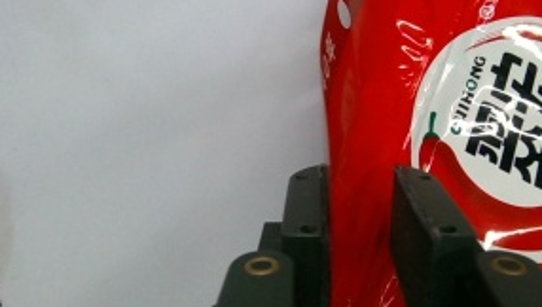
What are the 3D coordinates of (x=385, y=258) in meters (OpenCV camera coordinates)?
(0.025, 0.023, 0.087)

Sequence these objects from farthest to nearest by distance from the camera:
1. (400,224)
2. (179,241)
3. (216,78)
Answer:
(216,78) > (179,241) > (400,224)

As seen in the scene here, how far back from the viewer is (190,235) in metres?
0.117

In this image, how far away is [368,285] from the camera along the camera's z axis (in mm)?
85

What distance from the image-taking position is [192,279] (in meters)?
0.111

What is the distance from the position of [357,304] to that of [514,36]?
10.0cm

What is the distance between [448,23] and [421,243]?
3.22 inches

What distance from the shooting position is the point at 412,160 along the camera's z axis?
9.4 centimetres

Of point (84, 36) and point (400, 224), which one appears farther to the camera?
point (84, 36)

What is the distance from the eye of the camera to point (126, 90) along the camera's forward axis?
5.69 inches

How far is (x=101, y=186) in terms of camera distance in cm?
12.8

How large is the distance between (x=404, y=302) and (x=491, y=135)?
0.190 feet

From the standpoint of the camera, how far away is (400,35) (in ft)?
0.360

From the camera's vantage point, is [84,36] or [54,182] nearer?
[54,182]

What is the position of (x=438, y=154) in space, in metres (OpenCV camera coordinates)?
(0.043, 0.000, 0.101)

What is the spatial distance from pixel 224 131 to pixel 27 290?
6.9 centimetres

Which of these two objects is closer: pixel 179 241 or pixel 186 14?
pixel 179 241

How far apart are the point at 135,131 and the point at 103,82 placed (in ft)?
0.081

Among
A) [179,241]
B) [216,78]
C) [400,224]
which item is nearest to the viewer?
[400,224]

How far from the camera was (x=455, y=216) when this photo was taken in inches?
2.79

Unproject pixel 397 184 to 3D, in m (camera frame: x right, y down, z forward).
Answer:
(0.027, 0.007, 0.086)

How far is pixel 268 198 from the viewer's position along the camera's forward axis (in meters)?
0.118
